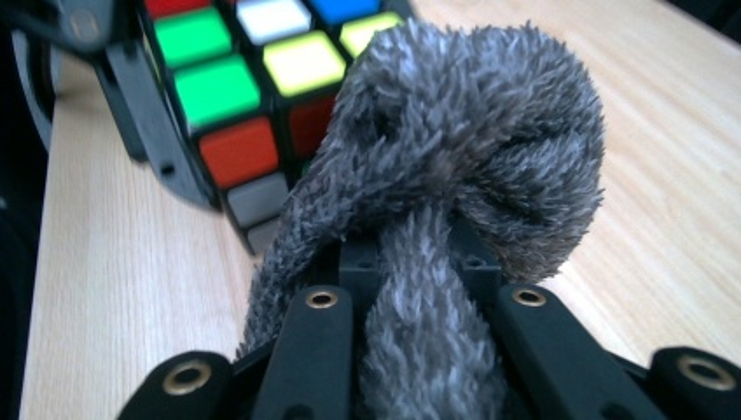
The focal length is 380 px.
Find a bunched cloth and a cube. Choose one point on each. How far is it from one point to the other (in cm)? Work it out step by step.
Bunched cloth: pixel (463, 158), depth ≈ 7.2 cm
Cube: pixel (236, 97), depth ≈ 7.7 cm
Gap in the image plane ≈ 4.7 cm
Depth gap = 7.7 - 7.2 = 0.5 cm
Total distance = √(gap in the image plane² + depth gap²) = √(4.7² + 0.5²) = 4.7 cm
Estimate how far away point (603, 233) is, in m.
0.23
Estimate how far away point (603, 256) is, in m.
0.22
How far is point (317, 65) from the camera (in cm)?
8.5
